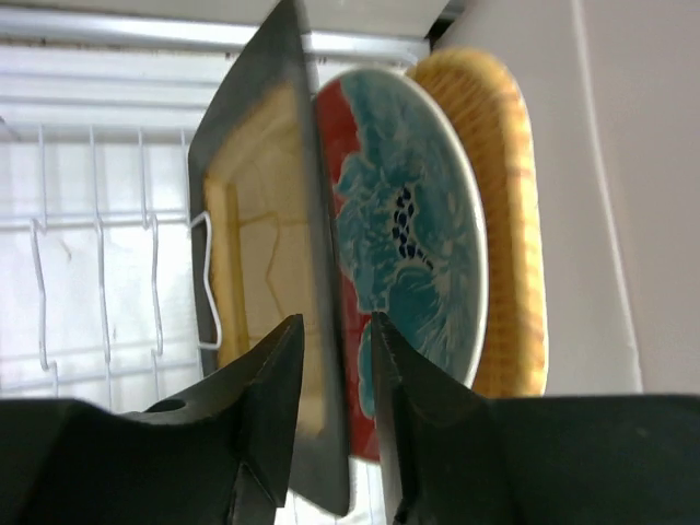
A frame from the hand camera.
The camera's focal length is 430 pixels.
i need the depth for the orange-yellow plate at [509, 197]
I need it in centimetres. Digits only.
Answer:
17
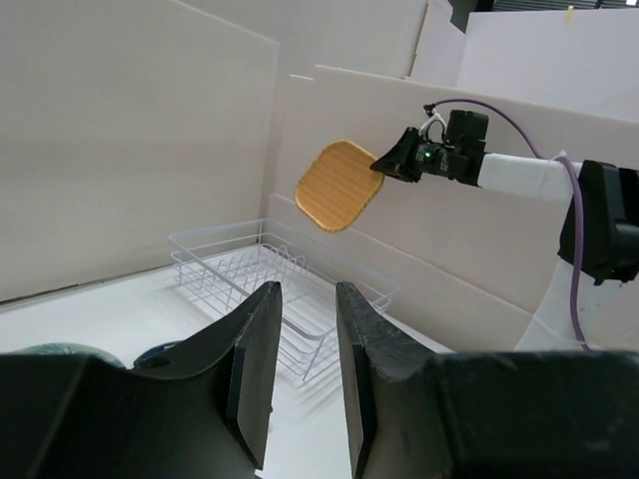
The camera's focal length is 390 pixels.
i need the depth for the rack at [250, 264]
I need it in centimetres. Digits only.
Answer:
102
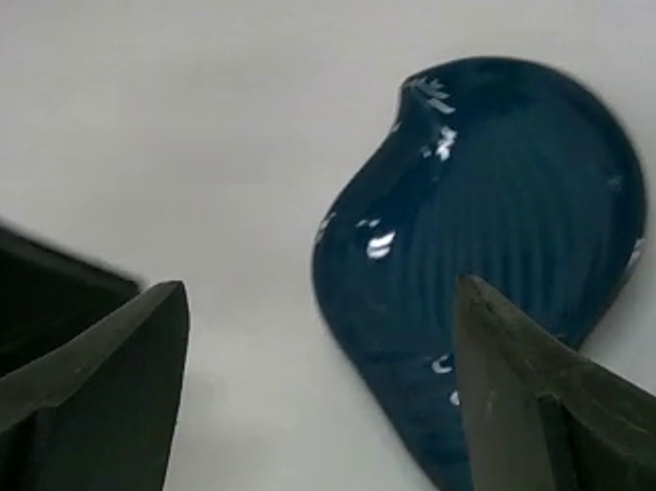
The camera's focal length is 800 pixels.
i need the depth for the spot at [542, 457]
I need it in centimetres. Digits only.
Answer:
9
